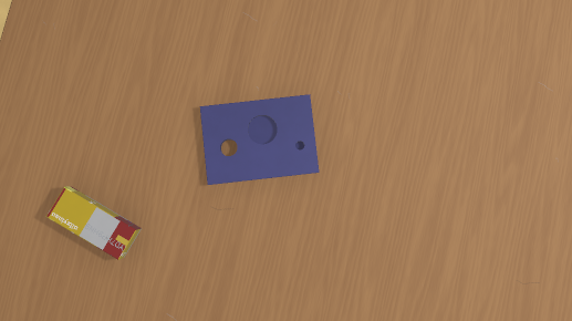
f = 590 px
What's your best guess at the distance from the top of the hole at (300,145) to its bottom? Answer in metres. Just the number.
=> 0.009
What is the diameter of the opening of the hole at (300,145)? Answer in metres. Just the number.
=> 0.010
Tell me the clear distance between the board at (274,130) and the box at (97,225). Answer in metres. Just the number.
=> 0.088
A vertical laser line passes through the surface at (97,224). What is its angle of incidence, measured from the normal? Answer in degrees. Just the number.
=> 0
